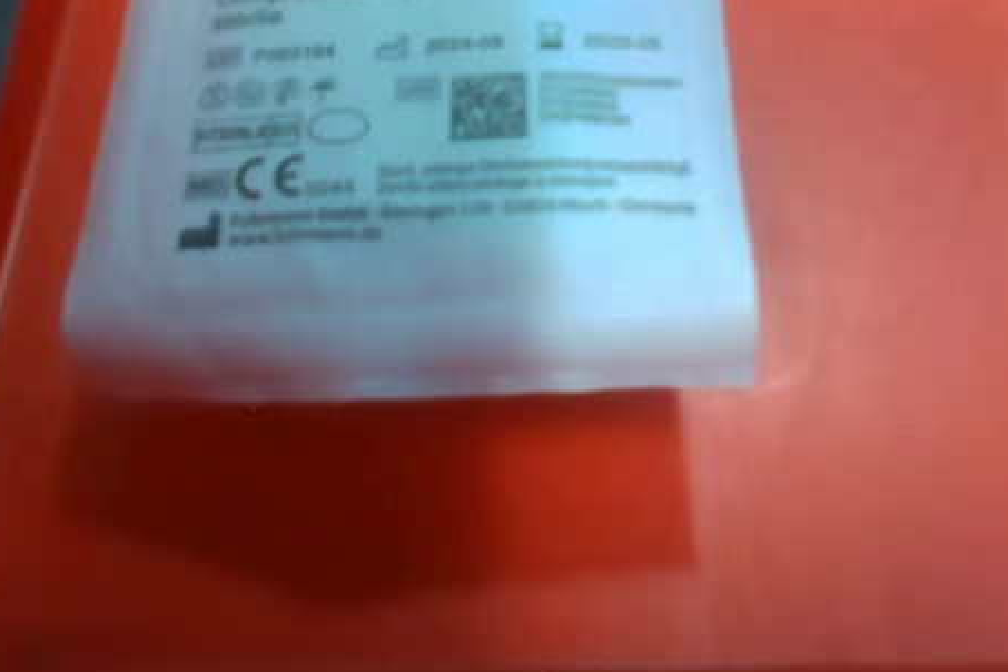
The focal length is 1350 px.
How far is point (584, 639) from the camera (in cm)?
14.1
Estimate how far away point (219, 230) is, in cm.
14.1
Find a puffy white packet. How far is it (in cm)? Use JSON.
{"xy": [457, 181], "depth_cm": 14.1}
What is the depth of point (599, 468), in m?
0.152
